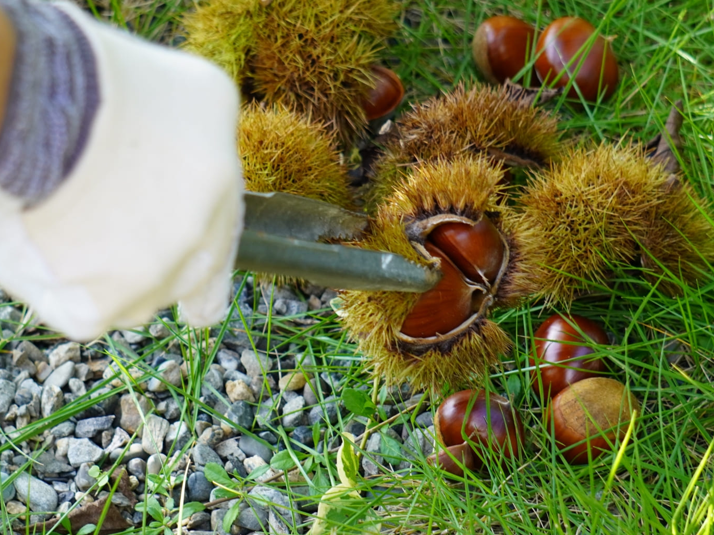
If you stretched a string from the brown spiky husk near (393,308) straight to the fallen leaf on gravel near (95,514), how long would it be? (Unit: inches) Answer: about 5.5 inches
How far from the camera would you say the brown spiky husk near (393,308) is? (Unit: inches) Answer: about 14.5 inches
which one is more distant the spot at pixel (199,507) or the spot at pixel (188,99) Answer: the spot at pixel (199,507)
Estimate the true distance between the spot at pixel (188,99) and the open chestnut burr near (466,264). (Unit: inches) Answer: about 6.1 inches
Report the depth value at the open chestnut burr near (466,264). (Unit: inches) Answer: about 14.8 inches
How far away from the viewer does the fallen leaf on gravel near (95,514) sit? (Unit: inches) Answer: about 15.6 inches
